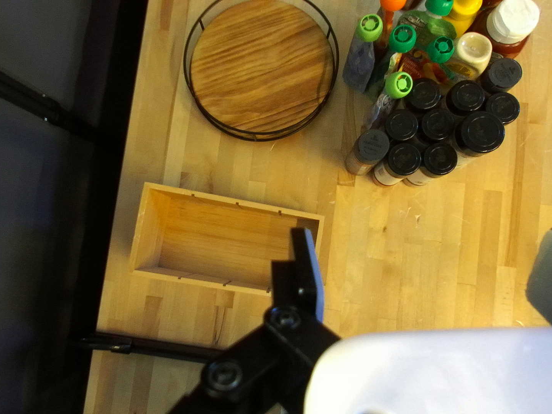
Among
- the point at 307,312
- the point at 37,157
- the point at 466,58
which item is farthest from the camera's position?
the point at 37,157

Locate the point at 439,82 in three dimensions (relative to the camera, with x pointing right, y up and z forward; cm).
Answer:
(22.3, 17.1, 56.8)

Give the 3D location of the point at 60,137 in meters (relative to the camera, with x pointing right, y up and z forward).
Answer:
(-0.402, 0.129, 0.734)

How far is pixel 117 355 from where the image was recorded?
2.051 feet

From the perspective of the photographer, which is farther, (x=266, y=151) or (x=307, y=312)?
(x=266, y=151)

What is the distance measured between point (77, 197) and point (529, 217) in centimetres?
80.6

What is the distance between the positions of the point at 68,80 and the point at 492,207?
779mm

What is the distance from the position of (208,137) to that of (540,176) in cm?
52.5

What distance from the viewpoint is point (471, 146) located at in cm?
52.5

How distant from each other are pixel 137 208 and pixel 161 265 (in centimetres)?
10.4

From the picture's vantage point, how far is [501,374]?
0.07 meters

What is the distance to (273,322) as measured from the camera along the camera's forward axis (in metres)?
0.10

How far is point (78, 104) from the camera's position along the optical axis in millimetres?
792

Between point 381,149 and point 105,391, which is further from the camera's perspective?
point 105,391

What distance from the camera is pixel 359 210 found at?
2.104 ft

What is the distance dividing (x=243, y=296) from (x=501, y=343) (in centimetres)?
57.1

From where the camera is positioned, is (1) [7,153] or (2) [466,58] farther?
(1) [7,153]

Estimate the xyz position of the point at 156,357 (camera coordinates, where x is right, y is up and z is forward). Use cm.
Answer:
(-18.8, -23.8, 62.4)

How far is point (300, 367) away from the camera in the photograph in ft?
0.32

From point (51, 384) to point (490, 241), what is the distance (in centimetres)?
82.0

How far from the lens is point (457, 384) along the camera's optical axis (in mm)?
71

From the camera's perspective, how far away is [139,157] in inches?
25.98

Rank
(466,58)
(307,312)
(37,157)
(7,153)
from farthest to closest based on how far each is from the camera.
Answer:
(37,157), (7,153), (466,58), (307,312)
